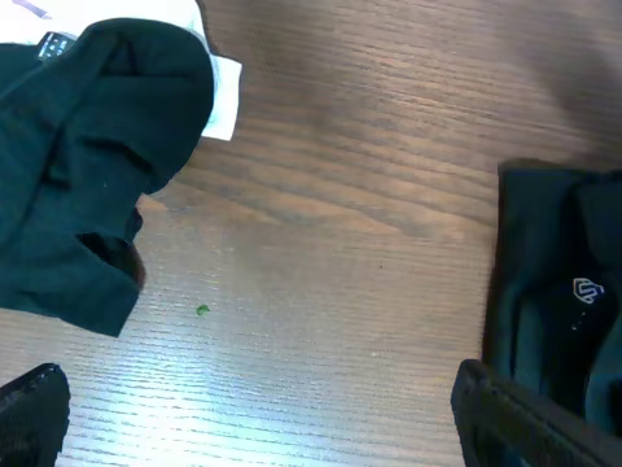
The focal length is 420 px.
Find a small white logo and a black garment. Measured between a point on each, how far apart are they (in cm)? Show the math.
Small white logo: at (587, 289), depth ≈ 26.6 cm
Black garment: at (5, 149), depth ≈ 22.1 cm
Difference across the image ≈ 35.4 cm
Depth difference = 26.6 - 22.1 = 4.5 cm
Straight-line distance = √(difference across the image² + depth difference²) = √(35.4² + 4.5²) = 35.7 cm
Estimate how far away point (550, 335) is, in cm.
27.1
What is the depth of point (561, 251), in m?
0.275
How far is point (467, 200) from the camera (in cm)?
29.8
